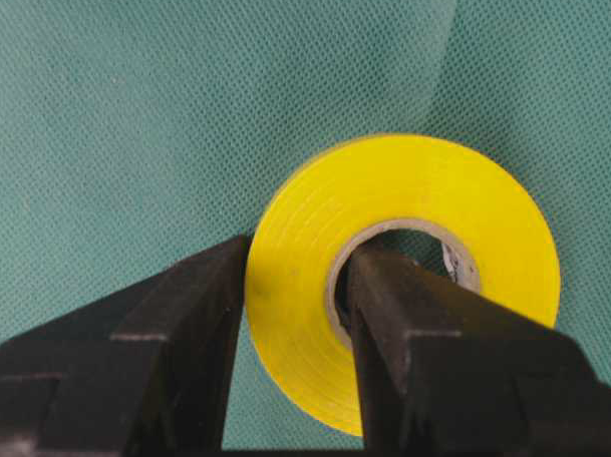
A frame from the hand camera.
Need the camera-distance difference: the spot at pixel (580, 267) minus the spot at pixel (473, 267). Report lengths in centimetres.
2.1

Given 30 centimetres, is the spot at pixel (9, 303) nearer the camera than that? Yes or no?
yes

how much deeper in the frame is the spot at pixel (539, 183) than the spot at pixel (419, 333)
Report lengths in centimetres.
6.4

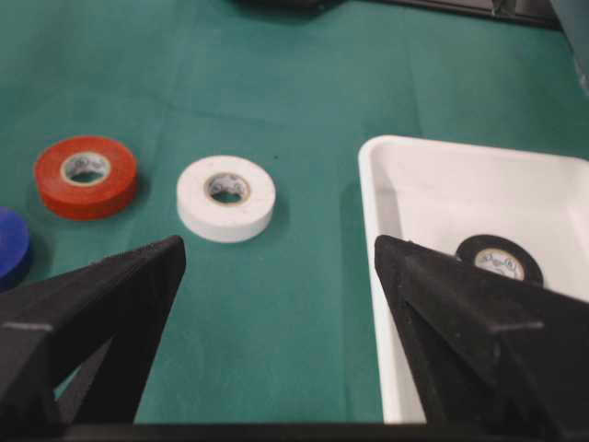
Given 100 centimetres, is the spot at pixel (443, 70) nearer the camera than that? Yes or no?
yes

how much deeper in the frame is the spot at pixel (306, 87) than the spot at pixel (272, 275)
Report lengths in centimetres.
15.1

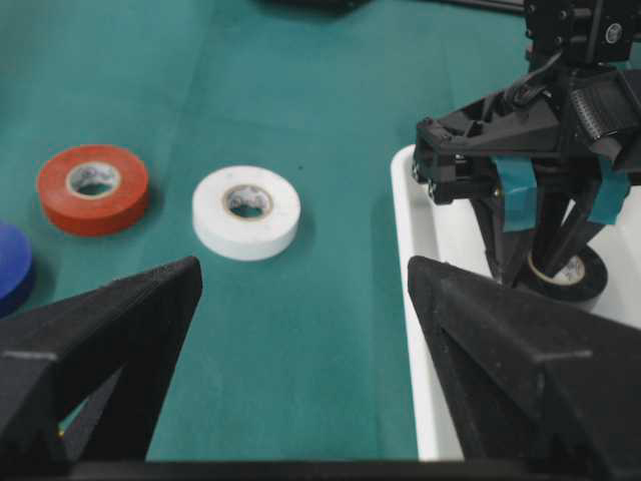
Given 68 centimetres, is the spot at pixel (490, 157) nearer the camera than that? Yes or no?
yes

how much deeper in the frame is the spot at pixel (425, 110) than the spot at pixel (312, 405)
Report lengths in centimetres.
20.0

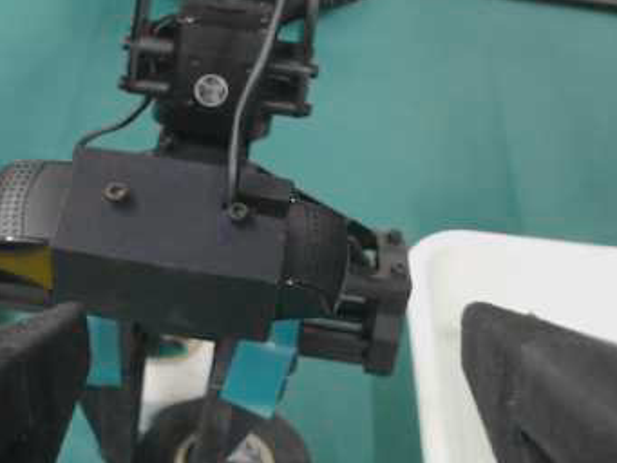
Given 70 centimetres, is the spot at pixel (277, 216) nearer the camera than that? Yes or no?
yes

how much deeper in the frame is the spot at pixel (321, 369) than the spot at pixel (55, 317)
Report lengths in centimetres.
33.7

